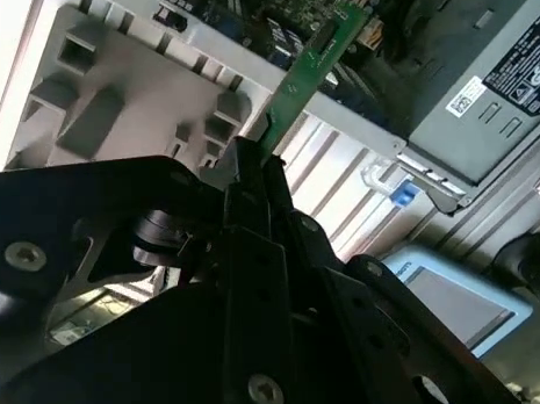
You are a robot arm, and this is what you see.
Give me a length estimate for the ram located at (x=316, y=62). 0.056 metres.
